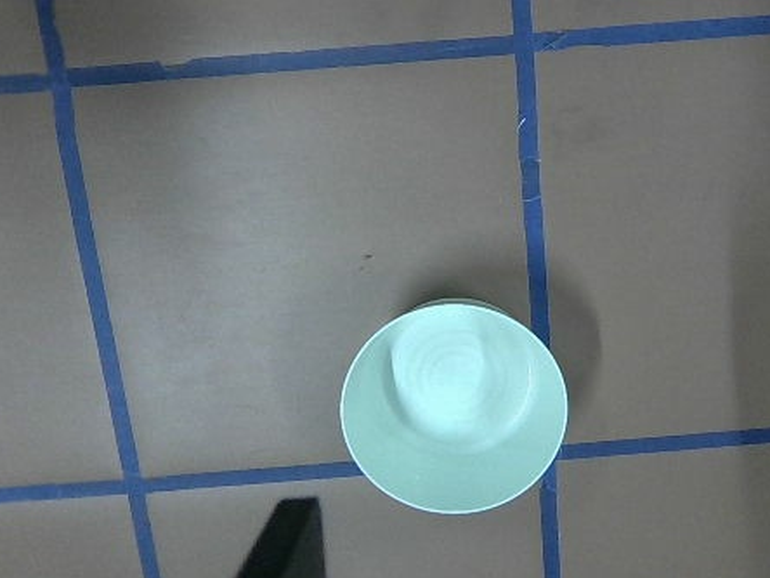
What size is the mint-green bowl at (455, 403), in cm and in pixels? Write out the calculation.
Physical size ≈ 12.1 cm
Edge pixels: (366, 343), (542, 475)
Apparent size = √((542 − 366)² + (475 − 343)²) = 220 px
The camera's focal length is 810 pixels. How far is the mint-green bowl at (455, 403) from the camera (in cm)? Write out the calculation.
Distance = focal length × physical size ÷ apparent size = 810 × 12.1 ÷ 220 = 44.5 cm
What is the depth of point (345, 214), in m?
0.44
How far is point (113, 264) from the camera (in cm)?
44.7
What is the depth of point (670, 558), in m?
0.50
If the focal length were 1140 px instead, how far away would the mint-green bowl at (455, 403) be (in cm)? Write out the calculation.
Distance = focal length × physical size ÷ apparent size = 1140 × 12.1 ÷ 220 = 62.7 cm
